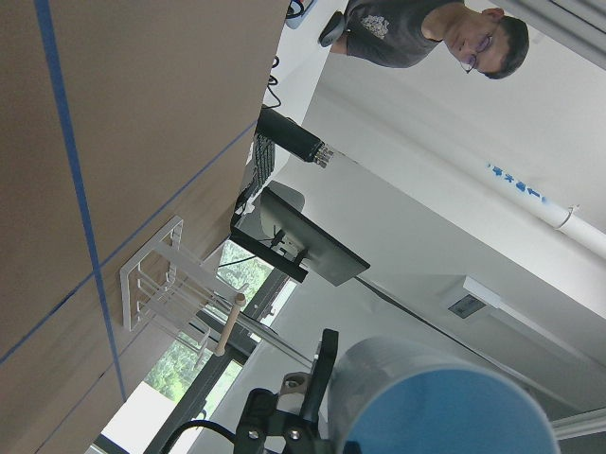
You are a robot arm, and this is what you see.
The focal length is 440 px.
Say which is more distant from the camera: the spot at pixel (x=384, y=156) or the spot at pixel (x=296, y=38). spot at pixel (x=384, y=156)
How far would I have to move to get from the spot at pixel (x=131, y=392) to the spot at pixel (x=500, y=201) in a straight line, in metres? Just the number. 2.21
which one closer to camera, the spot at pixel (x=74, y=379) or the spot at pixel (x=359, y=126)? spot at pixel (x=74, y=379)
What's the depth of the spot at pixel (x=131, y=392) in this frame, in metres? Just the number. 1.20
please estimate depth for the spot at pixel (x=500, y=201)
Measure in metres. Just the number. 2.57
